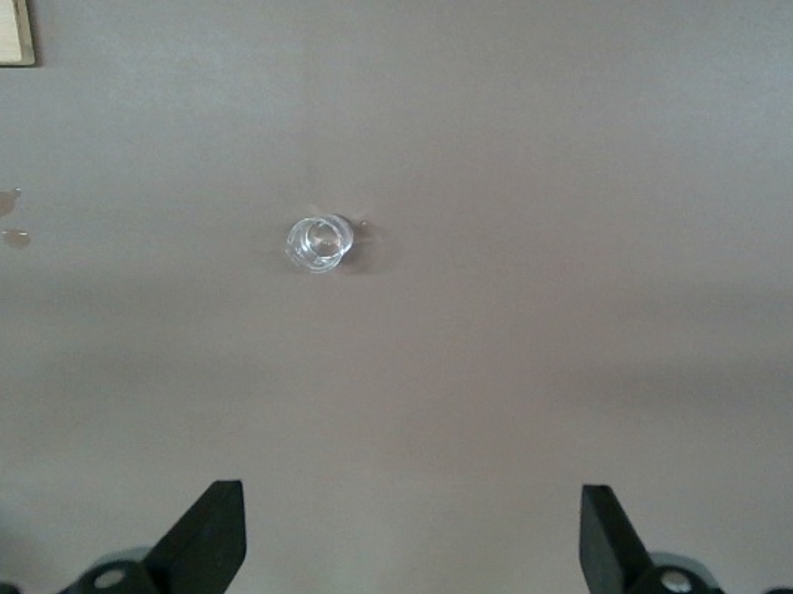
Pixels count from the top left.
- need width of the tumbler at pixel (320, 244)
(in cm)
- 6.7 centimeters wide.
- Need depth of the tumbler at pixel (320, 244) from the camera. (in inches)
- 21.8 inches, roughly.
